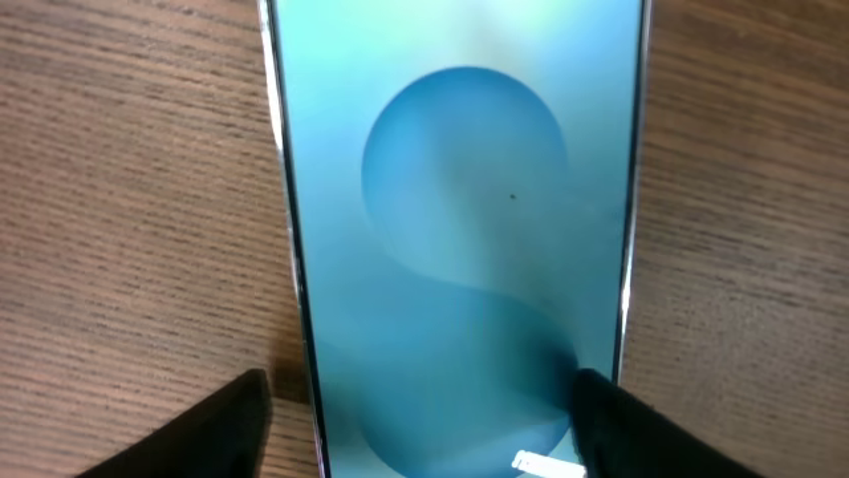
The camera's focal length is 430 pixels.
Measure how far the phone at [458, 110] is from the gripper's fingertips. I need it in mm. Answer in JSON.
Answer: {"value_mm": 60}
